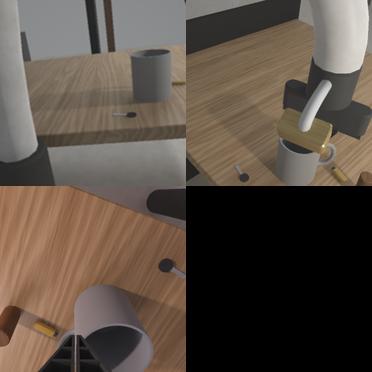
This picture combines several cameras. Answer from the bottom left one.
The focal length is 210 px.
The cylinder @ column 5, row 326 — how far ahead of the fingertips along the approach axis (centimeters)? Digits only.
12.7

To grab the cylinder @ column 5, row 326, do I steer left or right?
left

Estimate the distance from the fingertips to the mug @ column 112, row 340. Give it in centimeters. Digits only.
20.5

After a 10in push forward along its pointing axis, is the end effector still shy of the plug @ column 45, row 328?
No

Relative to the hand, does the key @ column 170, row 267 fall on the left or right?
right

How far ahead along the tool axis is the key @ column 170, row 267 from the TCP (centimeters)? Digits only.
18.3

